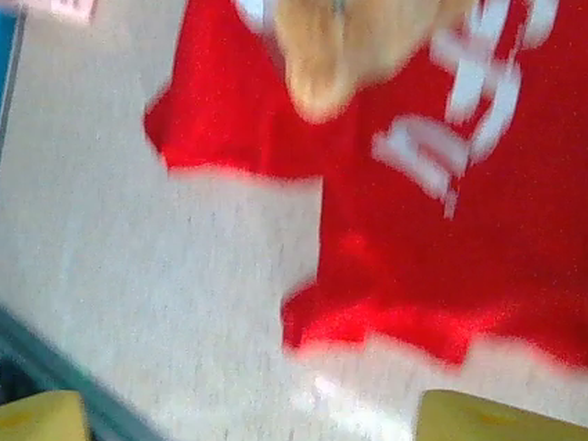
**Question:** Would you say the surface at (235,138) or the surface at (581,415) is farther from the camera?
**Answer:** the surface at (235,138)

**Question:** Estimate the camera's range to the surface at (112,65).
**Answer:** 52.1 centimeters

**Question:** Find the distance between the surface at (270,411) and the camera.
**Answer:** 39.8 centimeters

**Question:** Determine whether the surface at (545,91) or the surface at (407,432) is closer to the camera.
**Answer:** the surface at (545,91)

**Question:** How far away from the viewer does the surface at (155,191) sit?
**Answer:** 47.8 centimeters

